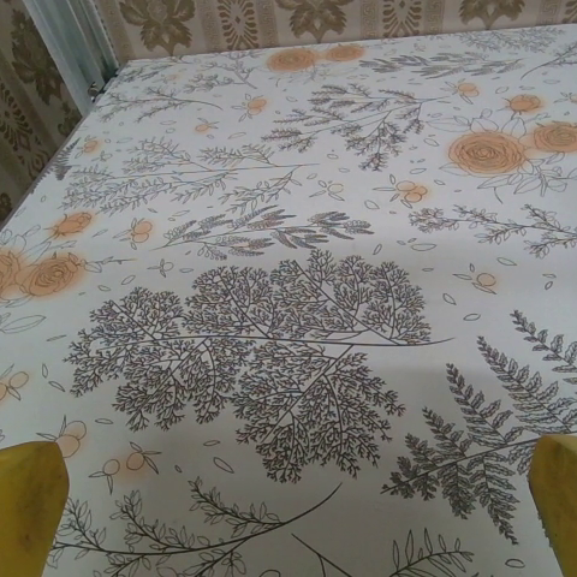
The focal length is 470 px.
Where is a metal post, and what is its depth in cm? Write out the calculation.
Position in the image: (78, 49)
Endpoints: (54, 57), (105, 32)
Size in pixels = sqrt((105 - 54)**2 + (57 - 32)**2) = 57 px
Actual size ~ 5.3 cm
Depth = focal length * actual size / size in pixels = 470 * 5.3 / 57 = 43.7 cm
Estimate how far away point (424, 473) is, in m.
0.154
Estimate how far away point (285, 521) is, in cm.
15.0
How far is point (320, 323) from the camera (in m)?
0.199
